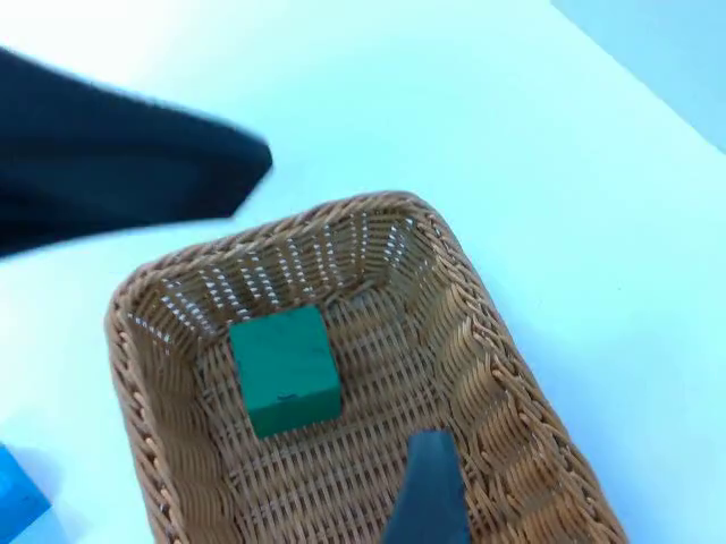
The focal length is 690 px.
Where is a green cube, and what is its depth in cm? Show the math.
Pixel: (284, 357)
Edge pixels: (271, 316), (301, 426)
Apparent span = sqrt((301 - 271)**2 + (426 - 316)**2) = 114 px
Real span ~ 6.5 cm
Distance from the camera = focal length * real span / apparent span = 690 * 6.5 / 114 = 39.3 cm
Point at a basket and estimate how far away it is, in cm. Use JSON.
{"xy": [427, 357], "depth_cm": 41.3}
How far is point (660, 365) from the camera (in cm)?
42.7
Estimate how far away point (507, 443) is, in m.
0.361
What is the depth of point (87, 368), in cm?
42.0
